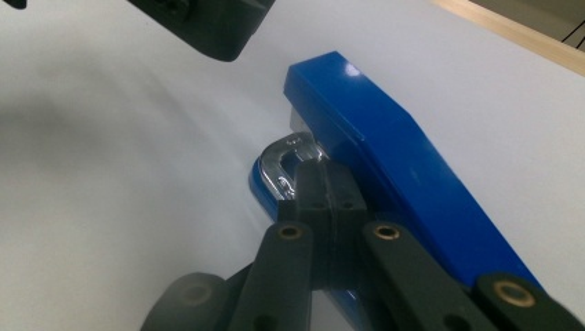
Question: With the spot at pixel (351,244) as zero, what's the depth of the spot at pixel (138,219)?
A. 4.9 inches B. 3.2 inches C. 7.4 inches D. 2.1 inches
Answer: D.

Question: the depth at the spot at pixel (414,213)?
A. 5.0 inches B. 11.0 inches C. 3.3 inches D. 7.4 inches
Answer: C.

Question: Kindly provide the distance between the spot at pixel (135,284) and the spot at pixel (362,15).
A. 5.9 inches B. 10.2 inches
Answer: B.

